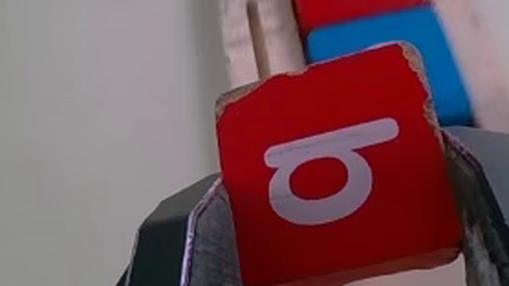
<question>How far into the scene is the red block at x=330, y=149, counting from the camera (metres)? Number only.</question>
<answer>0.100</answer>
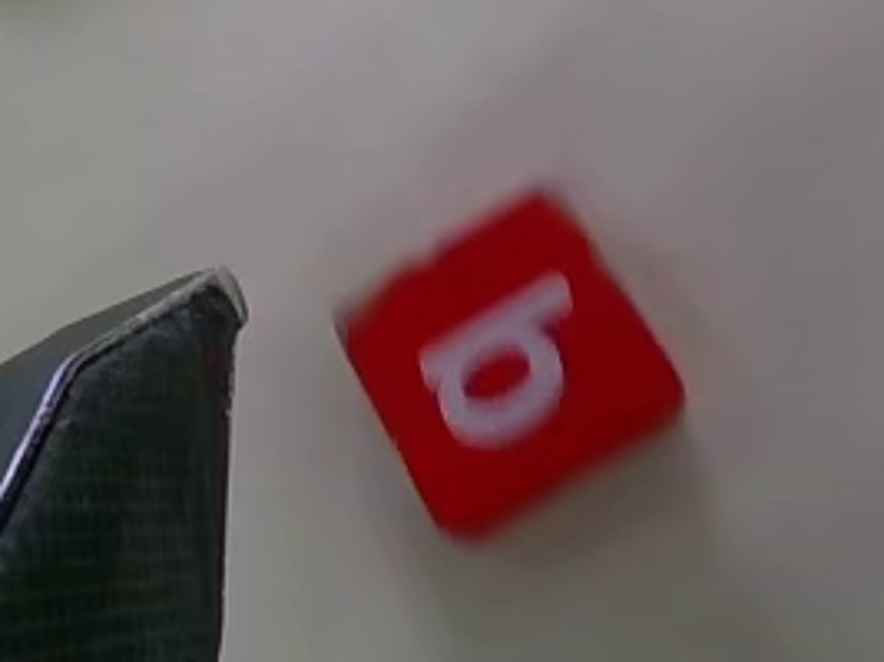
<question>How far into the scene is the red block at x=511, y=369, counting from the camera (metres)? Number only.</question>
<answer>0.143</answer>
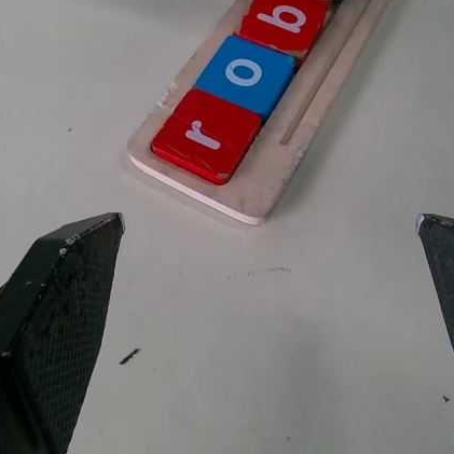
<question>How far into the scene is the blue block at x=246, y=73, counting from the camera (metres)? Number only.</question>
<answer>0.170</answer>
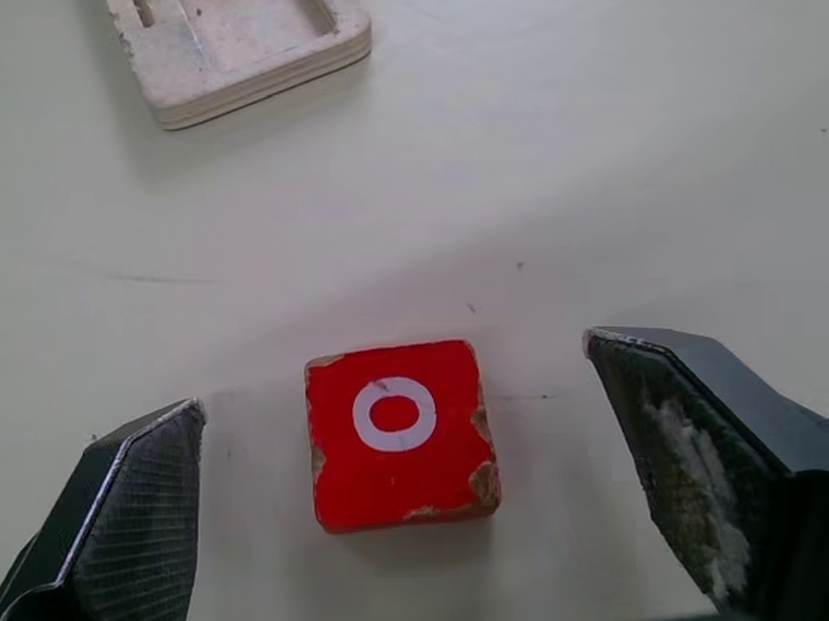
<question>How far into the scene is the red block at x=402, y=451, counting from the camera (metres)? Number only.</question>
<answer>0.100</answer>
